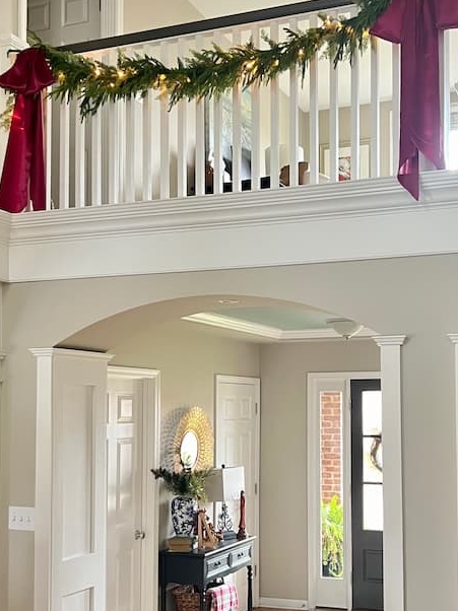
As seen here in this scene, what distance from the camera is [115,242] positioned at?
4227 mm

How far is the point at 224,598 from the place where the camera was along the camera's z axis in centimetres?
619

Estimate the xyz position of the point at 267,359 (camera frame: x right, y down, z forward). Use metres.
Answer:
(0.35, 0.50, 7.95)

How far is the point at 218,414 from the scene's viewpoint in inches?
279

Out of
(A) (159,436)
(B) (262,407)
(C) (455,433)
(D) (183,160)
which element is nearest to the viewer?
(C) (455,433)

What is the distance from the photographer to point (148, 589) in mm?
5817

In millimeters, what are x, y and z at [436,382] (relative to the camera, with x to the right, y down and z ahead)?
(853, 315, 3565)

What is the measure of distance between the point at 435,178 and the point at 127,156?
4.95 feet

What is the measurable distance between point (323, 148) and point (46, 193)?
4.30 meters

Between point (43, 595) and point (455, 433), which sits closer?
point (455, 433)

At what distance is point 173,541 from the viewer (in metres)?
5.95

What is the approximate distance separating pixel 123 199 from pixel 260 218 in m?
1.19

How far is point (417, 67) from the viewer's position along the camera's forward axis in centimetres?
360

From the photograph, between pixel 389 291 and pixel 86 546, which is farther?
pixel 86 546

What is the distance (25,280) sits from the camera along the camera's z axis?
4412 mm

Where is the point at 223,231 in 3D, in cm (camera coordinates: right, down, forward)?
(-2, -33, 401)

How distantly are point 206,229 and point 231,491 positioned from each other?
292cm

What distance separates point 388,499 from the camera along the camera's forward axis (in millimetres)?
3571

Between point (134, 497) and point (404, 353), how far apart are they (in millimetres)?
2828

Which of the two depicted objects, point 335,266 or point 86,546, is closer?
point 335,266

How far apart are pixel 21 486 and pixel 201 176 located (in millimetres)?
1754

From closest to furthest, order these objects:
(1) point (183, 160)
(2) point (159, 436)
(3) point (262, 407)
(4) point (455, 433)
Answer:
(4) point (455, 433)
(1) point (183, 160)
(2) point (159, 436)
(3) point (262, 407)

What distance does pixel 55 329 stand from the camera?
4.34 metres
